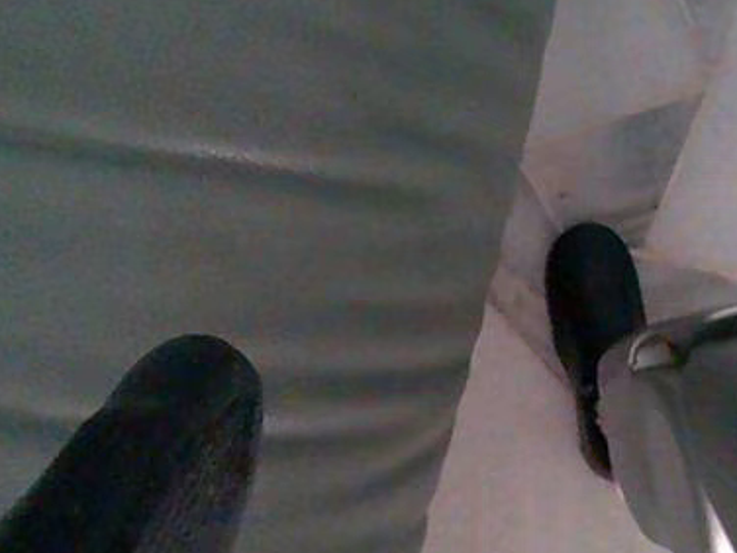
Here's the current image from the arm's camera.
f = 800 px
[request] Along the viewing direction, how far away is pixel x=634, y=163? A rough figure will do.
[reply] 62 cm
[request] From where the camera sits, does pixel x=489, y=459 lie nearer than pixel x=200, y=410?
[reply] No
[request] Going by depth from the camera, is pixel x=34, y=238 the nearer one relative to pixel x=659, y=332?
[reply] Yes
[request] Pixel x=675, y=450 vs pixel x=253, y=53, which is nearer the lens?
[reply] Pixel x=253, y=53
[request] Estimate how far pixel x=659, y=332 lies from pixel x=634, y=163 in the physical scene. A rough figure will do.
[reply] 32 cm
